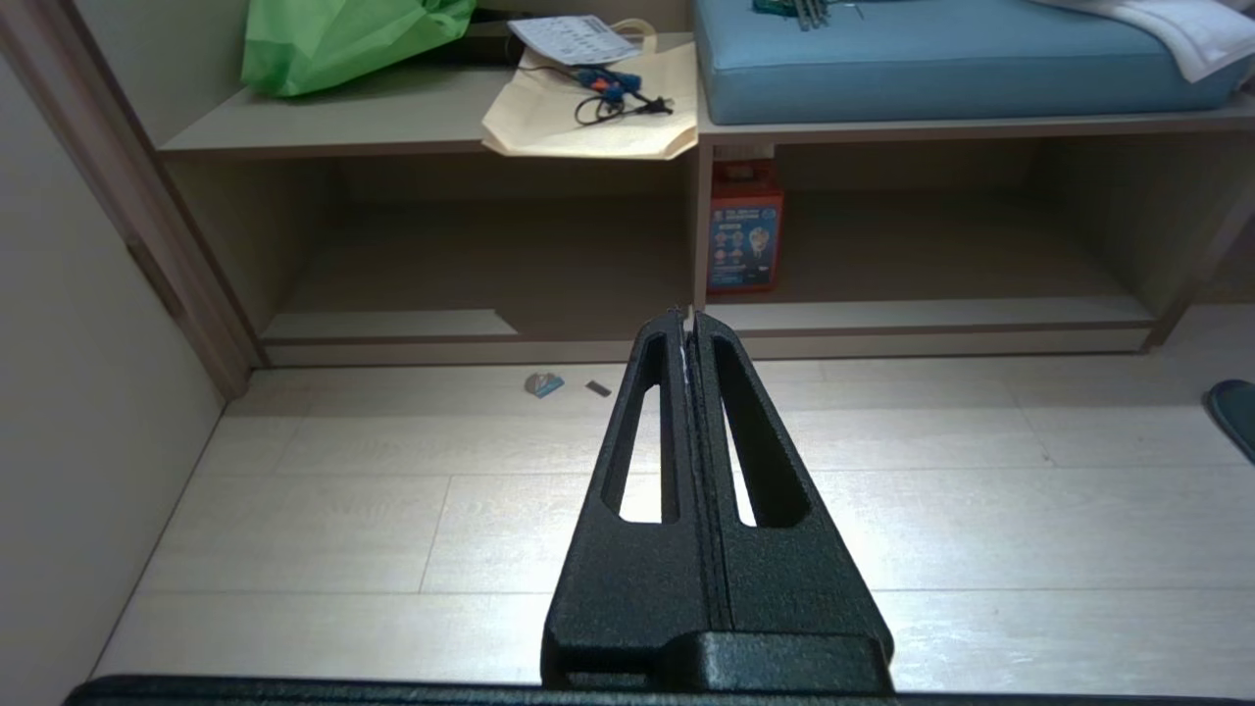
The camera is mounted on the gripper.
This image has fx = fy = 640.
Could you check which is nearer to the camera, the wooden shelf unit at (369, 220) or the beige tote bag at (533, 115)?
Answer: the beige tote bag
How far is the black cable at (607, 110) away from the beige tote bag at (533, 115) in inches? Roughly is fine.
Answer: about 4 inches
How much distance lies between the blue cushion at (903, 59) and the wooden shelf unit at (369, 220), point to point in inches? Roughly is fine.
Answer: about 44 inches
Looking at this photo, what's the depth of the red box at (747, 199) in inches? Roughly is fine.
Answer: about 42 inches
